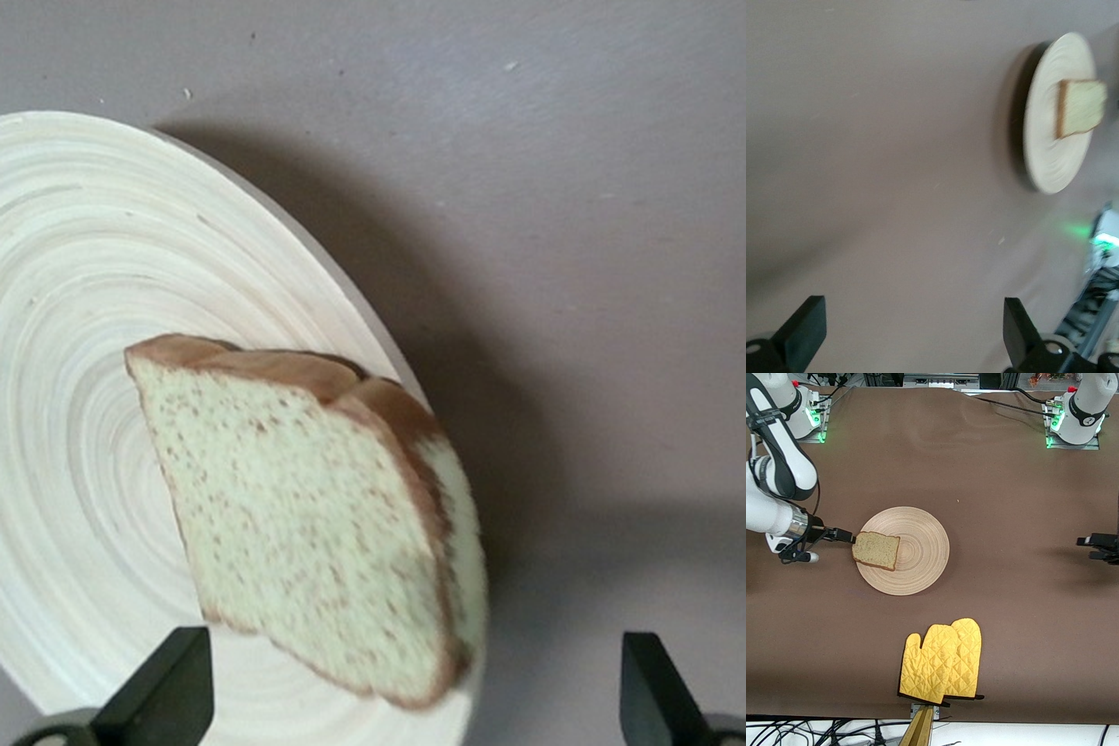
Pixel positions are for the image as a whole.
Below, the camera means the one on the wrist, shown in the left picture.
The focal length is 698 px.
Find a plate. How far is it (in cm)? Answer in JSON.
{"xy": [15, 352], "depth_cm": 29.8}
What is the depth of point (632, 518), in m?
0.218
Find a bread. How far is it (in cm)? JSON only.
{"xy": [321, 518], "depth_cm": 20.0}
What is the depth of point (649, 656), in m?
0.133
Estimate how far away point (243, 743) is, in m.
0.301
